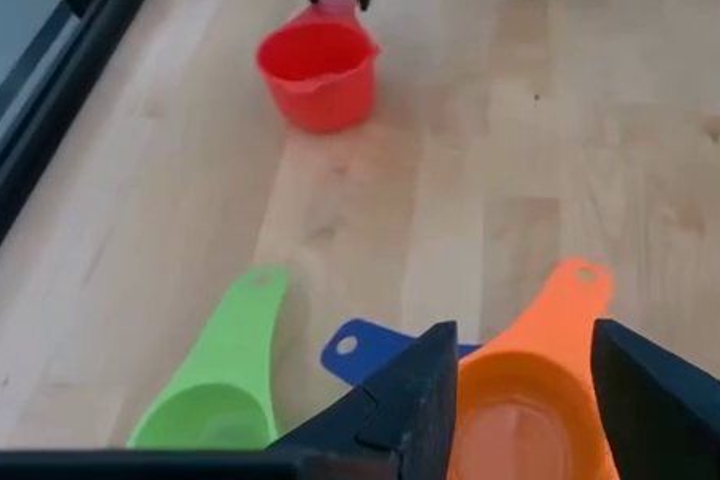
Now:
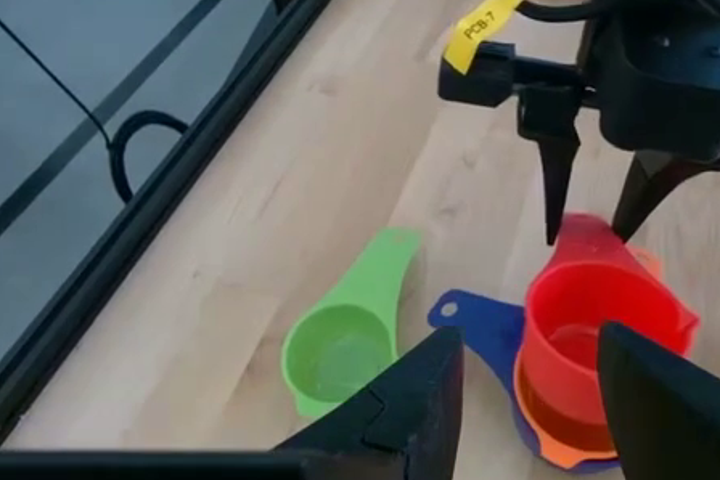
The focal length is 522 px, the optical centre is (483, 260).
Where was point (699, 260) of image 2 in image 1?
[623, 231]
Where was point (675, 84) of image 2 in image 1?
moved
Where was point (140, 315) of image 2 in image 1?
out of view
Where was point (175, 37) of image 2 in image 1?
[16, 77]
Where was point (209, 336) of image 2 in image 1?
hidden
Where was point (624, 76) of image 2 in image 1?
moved
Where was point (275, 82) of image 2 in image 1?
[84, 113]
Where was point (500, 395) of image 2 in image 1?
hidden
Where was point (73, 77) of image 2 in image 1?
out of view
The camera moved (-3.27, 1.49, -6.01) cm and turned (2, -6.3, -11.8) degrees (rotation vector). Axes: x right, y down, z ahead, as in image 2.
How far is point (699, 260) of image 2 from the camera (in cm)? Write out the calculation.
Match in image 1: (623, 231)
Lens distortion: small
With the camera's turn undone = (623, 231) rotated by (-2, 6.3, 11.8) degrees = (687, 285)
Disparity in y = 285 - 260 = 25 px
Pixels from centre = 285 - 260 = 25 px
Depth = (focal length * move down - pixels from centre * move ahead) / disparity = (522 * 1.49 - 25 * (-6.01)) / 25 = (777.78 - (-150.25)) / 25 = 928.03 / 25 = 37.1 cm
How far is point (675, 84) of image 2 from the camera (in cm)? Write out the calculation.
Match in image 1: it moved, so can't triangulate
Depth ~ 17.4 cm
